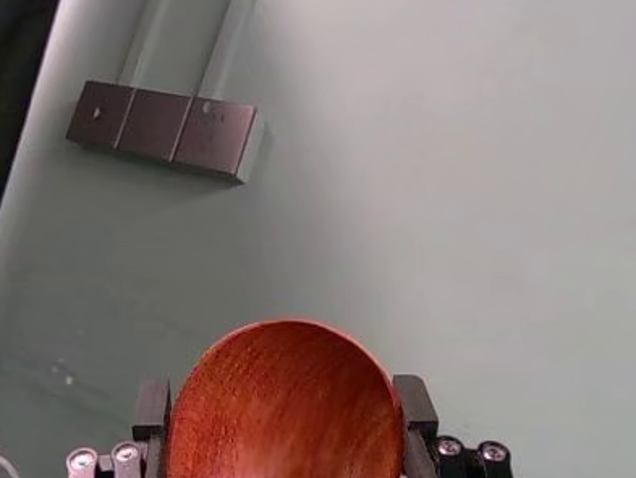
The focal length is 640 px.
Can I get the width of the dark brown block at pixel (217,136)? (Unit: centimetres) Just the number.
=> 9.3
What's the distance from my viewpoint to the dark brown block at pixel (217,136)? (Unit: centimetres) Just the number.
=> 76.1
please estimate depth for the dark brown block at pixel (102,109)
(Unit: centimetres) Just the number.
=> 84.3
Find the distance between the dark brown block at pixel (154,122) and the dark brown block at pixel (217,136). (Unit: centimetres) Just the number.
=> 9.3
